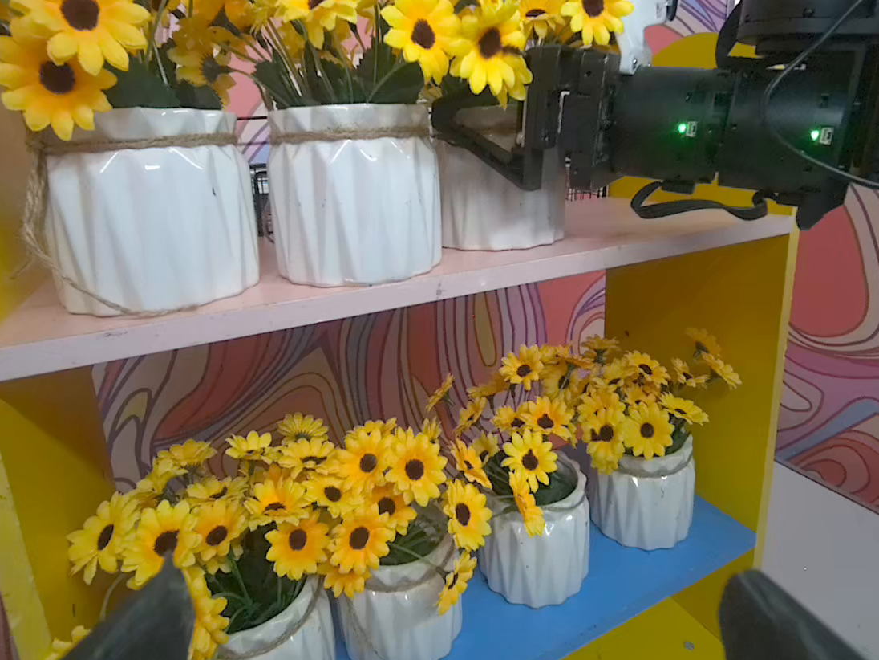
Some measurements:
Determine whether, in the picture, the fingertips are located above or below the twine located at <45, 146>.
below
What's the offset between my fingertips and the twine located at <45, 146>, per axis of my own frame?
0.166 m to the left; 0.039 m up; 0.159 m forward
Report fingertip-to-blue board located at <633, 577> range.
about 0.404 m
